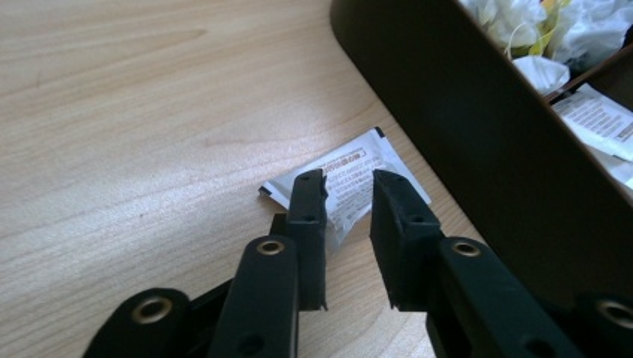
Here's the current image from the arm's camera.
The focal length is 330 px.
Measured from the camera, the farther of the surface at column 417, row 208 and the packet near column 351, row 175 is the packet near column 351, row 175.
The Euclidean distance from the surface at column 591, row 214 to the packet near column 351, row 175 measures 86 millimetres.
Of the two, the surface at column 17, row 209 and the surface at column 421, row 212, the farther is the surface at column 17, row 209.
